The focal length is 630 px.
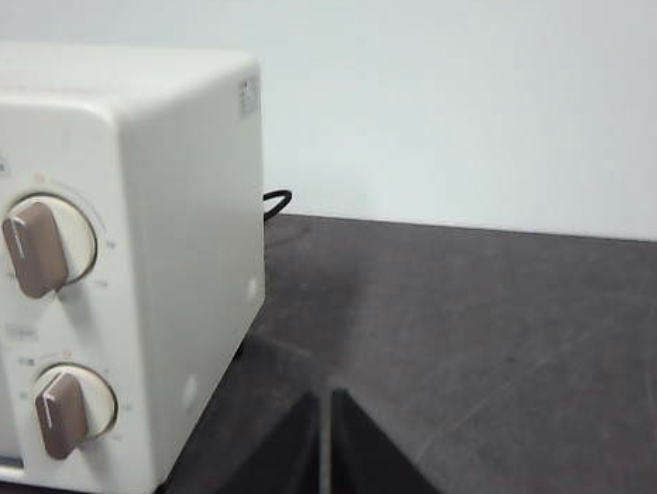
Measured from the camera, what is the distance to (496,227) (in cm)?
73.0

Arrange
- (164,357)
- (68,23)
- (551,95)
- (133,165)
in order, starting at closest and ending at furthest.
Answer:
(133,165), (164,357), (551,95), (68,23)

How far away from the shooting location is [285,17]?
0.68 meters

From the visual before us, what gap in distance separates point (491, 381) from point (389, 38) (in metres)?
0.39

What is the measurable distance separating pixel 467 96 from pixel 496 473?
1.428 feet

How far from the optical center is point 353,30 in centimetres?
67.0

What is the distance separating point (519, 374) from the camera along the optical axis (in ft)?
1.47

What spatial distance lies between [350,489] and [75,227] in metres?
0.18

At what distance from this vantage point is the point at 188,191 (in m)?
0.29

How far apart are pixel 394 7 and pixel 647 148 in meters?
0.30

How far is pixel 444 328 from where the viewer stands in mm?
510

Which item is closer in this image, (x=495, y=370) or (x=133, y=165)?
(x=133, y=165)

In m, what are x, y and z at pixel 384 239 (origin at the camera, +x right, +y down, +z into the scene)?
(0.061, -0.008, 0.695)

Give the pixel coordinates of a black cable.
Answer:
(275, 202)

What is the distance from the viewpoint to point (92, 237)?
24.2 centimetres

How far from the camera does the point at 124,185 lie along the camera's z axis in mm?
235

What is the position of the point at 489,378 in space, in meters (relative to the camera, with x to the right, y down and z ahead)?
(0.113, 0.092, 0.444)
